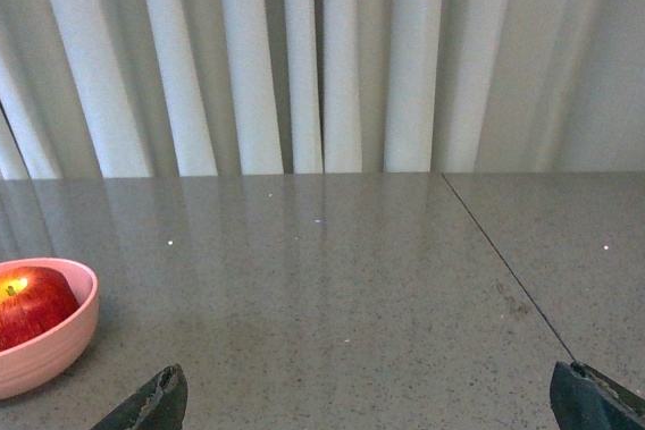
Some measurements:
Input: is the apple left of the jaws
Return a boolean.
Output: True
Input: In this picture, how far from the camera is the apple in m? Answer in a sentence.
Output: In camera coordinates, the apple has a depth of 0.294 m.
Input: Still short of the bowl @ (3, 374) after the jaws advance 0.2 m straight ahead? Return a boolean.
Output: False
Input: Do the fingers need to come up or go down in the wrist cam's view to aim at the bowl @ (3, 374)? Answer in a sentence.
Output: In the wrist camera image, pointing straight at the bowl @ (3, 374) requires the gripper to move down.
Input: Lateral shift needed to align the end effector with the bowl @ (3, 374) in m? Answer in a sentence.
Output: The lateral shift required before the jaws line up with the bowl @ (3, 374) is 0.193 m to the left.
